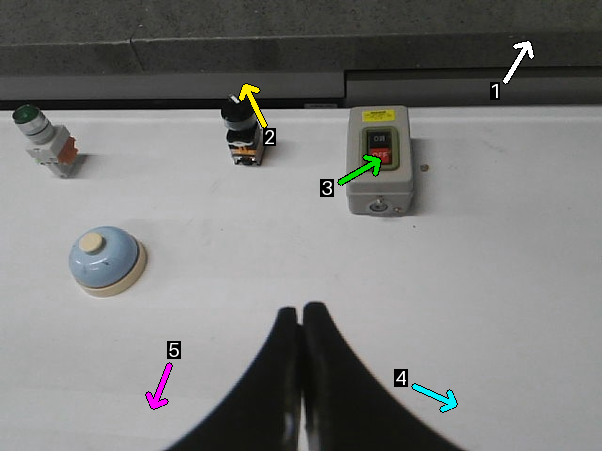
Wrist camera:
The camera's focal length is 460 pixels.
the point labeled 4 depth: 13 inches
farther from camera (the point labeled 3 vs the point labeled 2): the point labeled 2
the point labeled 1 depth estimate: 17 inches
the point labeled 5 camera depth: 14 inches
